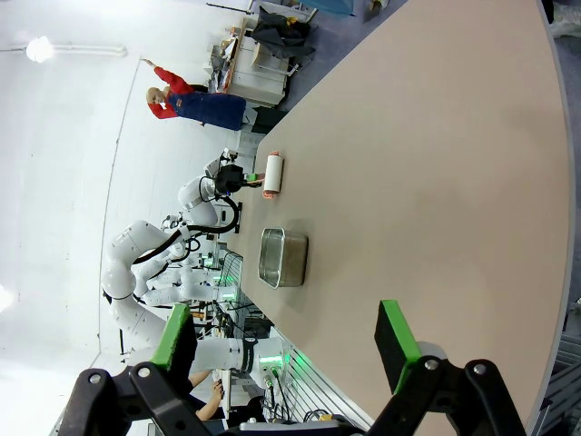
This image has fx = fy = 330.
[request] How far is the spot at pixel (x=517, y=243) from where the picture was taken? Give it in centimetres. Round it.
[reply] 23 centimetres
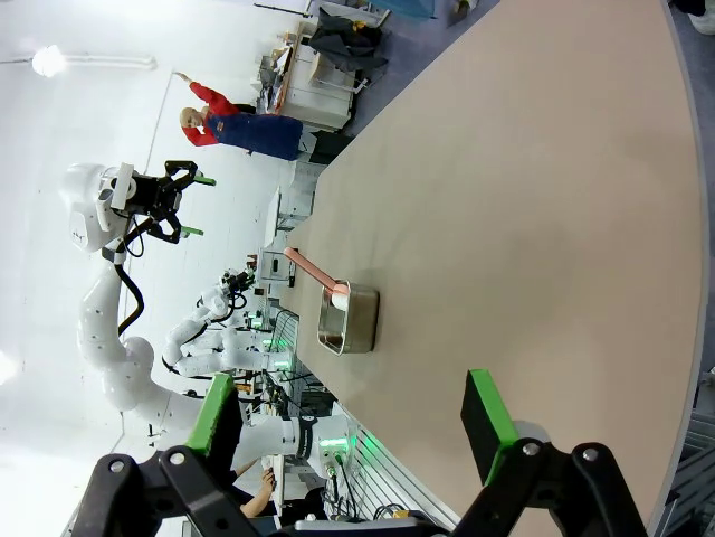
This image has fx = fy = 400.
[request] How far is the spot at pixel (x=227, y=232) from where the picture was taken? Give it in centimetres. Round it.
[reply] 510 centimetres
